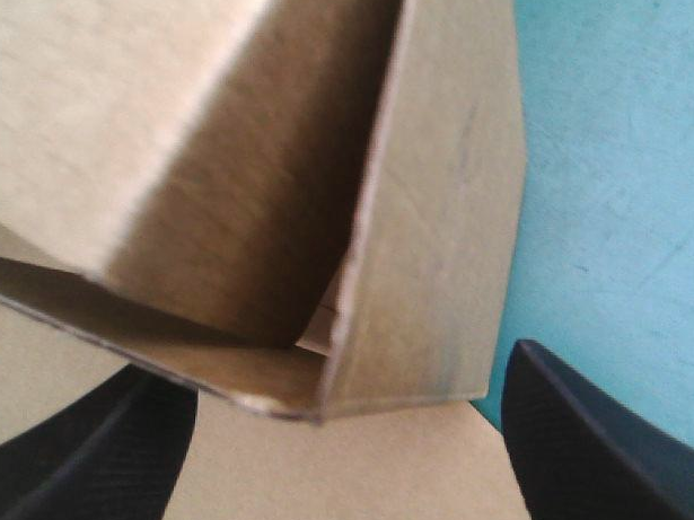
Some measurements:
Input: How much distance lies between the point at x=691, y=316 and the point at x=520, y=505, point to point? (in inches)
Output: Roughly 4.0 inches in a straight line.
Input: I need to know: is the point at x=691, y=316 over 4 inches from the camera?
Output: yes
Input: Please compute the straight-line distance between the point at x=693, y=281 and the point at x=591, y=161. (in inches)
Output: Around 2.5 inches.
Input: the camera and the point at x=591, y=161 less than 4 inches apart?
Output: no
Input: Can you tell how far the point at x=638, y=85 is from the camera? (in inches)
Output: Around 9.5 inches.
